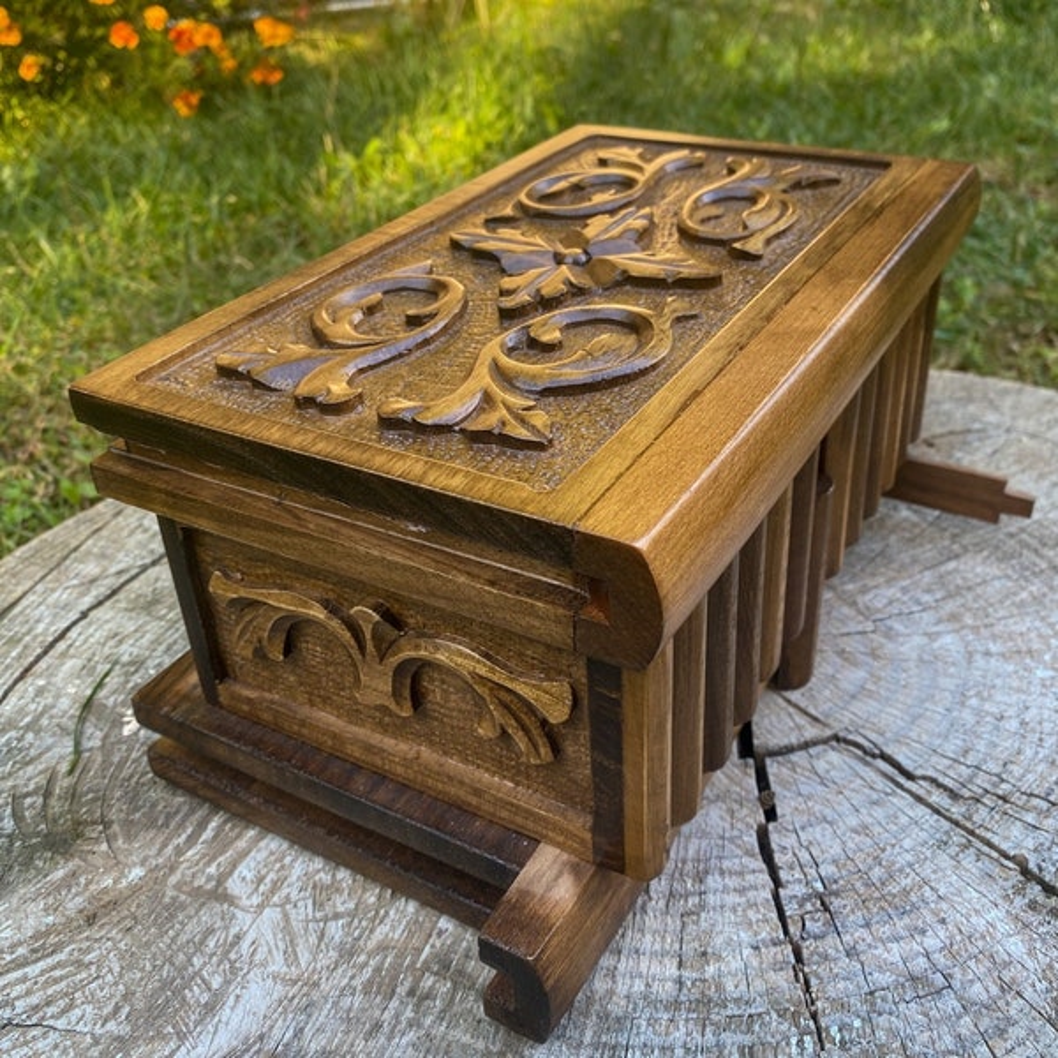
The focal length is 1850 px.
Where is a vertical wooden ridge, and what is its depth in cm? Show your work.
Position in the image: (648, 764)
Edge pixels: (644, 879), (669, 642)
Span in pixels = sqrt((669 - 644)^2 + (879 - 642)^2) = 238 px
Actual span ≈ 4.9 cm
Distance = focal length * actual span / span in pixels = 1850 * 4.9 / 238 = 38.1 cm
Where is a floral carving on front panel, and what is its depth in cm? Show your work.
Position in the image: (401, 663)
Edge pixels: (210, 593), (563, 720)
Span in pixels = sqrt((563 - 210)^2 + (720 - 593)^2) = 375 px
Actual span ≈ 8.2 cm
Distance = focal length * actual span / span in pixels = 1850 * 8.2 / 375 = 40.5 cm
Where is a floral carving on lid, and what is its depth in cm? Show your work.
Position in the image: (579, 258)
Edge pixels: (452, 240), (713, 268)
Span in pixels = sqrt((713 - 452)^2 + (268 - 240)^2) = 262 px
Actual span ≈ 6.6 cm
Distance = focal length * actual span / span in pixels = 1850 * 6.6 / 262 = 46.6 cm
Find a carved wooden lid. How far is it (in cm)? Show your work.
Position in the image: (566, 341)
Edge pixels: (87, 418), (954, 242)
Span in pixels = sqrt((954 - 87)^2 + (418 - 242)^2) = 885 px
Actual span ≈ 20.2 cm
Distance = focal length * actual span / span in pixels = 1850 * 20.2 / 885 = 42.2 cm
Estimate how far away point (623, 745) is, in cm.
38.2
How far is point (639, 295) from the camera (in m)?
0.447
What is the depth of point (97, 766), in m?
0.463
